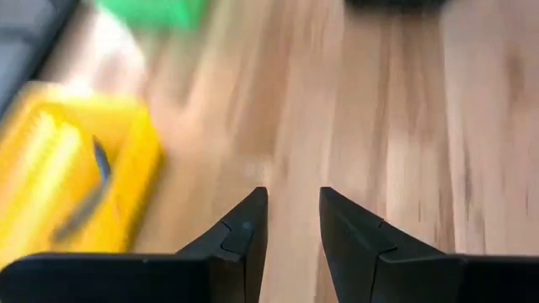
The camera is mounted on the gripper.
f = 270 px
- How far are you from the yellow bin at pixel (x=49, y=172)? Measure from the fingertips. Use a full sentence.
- The Euclidean distance from the gripper fingertips to the yellow bin is 237 millimeters.
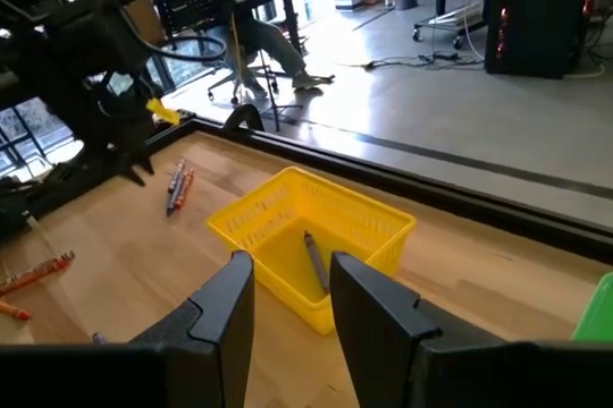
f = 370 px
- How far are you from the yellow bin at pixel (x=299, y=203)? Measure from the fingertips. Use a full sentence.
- The Euclidean distance from the gripper fingertips to the yellow bin at pixel (x=299, y=203) is 287 millimeters.
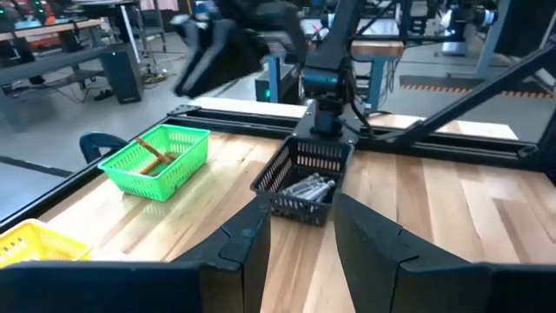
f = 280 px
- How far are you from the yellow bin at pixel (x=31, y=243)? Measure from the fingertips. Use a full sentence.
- The Euclidean distance from the gripper fingertips to the yellow bin is 378 millimeters.
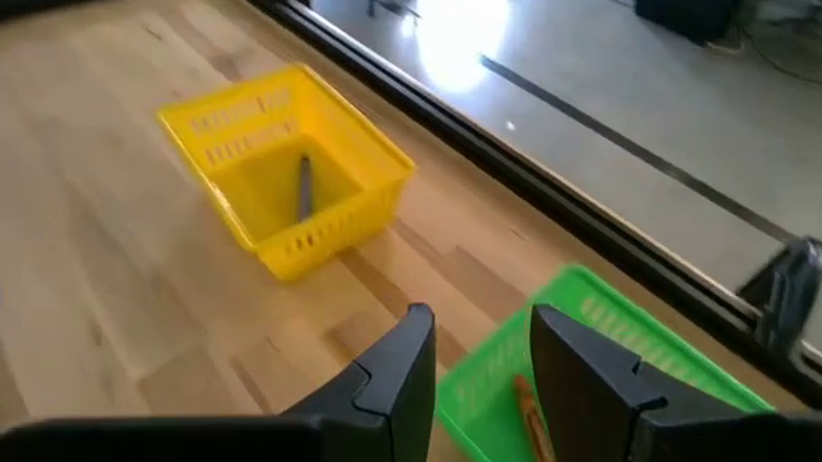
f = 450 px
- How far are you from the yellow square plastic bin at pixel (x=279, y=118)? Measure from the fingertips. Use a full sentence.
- The Euclidean distance from the gripper fingertips to the yellow square plastic bin is 310 millimeters.
